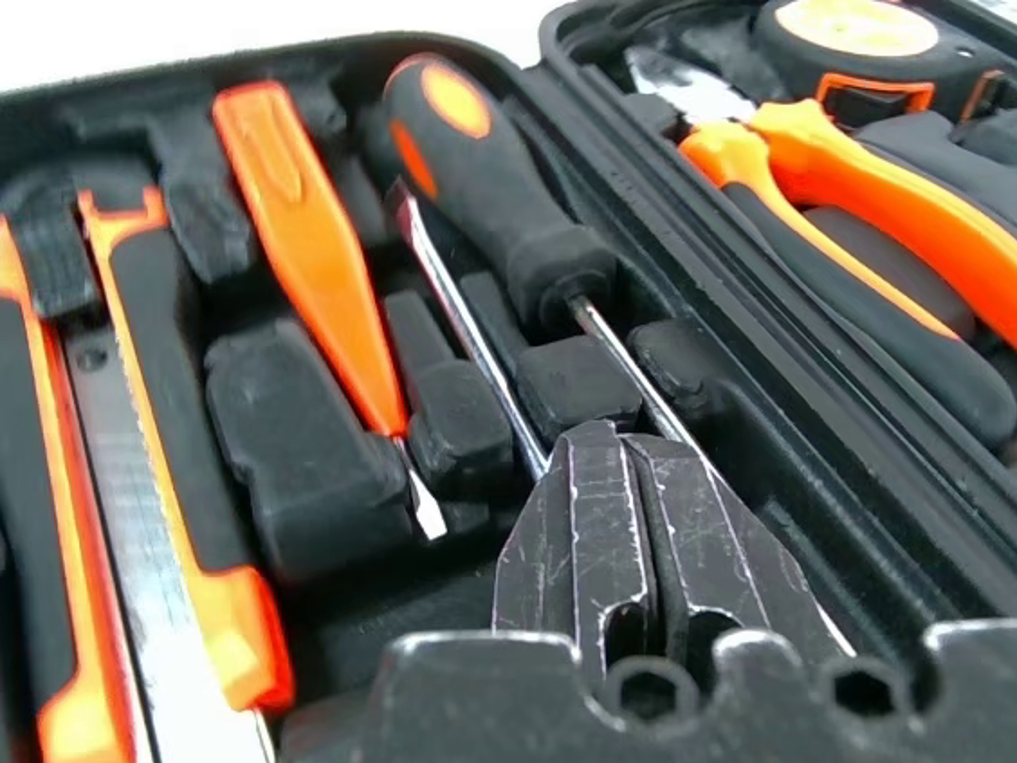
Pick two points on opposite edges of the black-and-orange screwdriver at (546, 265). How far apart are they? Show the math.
True size ≈ 2.2 cm
Endpoints: (511, 295), (590, 229)
Apparent size = √((590 − 511)² + (295 − 229)²) = 103 px
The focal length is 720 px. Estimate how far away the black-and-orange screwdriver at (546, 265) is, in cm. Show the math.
Depth = focal length × true size / apparent size = 720 × 2.2 / 103 = 15.4 cm
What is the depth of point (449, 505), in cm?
11.7
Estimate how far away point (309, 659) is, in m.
0.11
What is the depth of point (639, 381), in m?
0.13
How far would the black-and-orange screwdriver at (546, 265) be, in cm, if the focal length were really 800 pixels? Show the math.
Depth = focal length × true size / apparent size = 800 × 2.2 / 103 = 17.1 cm
